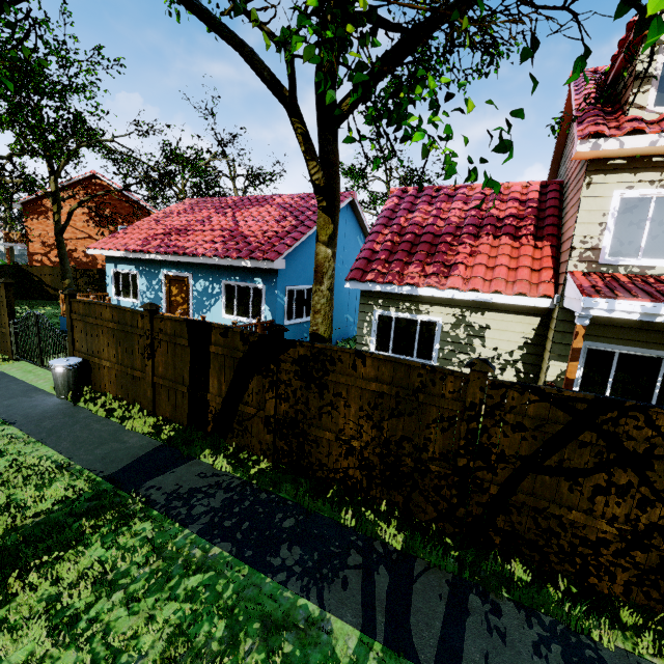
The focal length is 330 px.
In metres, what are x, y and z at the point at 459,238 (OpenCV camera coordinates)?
(3.67, -2.71, 9.58)

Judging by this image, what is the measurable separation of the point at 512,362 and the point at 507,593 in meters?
5.65

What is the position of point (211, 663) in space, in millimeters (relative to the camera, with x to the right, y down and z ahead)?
(-1143, 3136, 3141)

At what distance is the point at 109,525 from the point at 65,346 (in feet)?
21.6

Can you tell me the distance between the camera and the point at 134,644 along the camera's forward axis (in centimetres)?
317

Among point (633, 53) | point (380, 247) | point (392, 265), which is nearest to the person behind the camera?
point (633, 53)

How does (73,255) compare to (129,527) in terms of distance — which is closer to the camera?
(129,527)

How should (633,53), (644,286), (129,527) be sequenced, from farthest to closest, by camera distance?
(633,53) → (644,286) → (129,527)

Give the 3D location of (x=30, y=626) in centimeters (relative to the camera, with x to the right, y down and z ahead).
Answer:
(-301, 294, 332)

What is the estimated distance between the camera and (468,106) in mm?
2549

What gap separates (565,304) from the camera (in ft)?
22.2

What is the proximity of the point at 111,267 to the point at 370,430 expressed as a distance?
15.7 m

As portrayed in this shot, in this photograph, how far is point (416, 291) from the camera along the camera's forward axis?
8.89 meters

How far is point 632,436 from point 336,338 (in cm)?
1285

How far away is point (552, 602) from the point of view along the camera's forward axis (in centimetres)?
386

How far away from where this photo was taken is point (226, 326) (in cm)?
628

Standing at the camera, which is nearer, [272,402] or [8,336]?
[272,402]

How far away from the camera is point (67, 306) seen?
28.7 feet

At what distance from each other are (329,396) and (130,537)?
10.9 ft

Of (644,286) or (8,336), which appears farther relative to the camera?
(8,336)

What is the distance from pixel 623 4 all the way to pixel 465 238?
8.19m

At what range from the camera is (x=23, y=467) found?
5715 millimetres

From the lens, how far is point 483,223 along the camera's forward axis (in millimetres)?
9617
